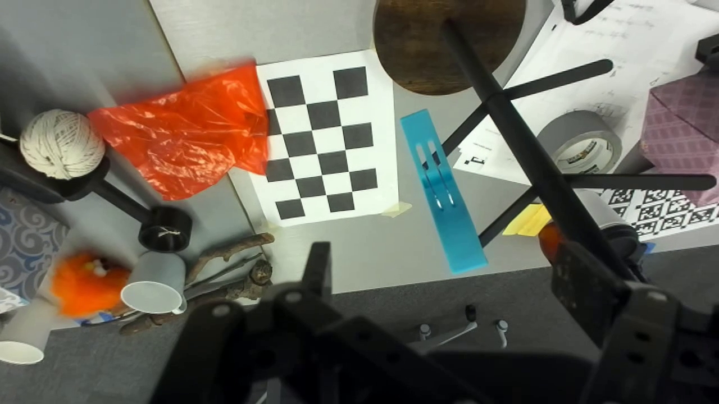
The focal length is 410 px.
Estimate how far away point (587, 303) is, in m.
0.14
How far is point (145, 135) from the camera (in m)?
0.50
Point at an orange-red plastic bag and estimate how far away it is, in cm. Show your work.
Position in the image: (191, 133)
Edges: (127, 158), (266, 115)
Size in the image = √((266 − 127)² + (158 − 115)²) = 145 px
True size ≈ 18.4 cm
Depth = focal length × true size ÷ size in the image = 410 × 18.4 ÷ 145 = 52.0 cm
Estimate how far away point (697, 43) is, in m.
0.51
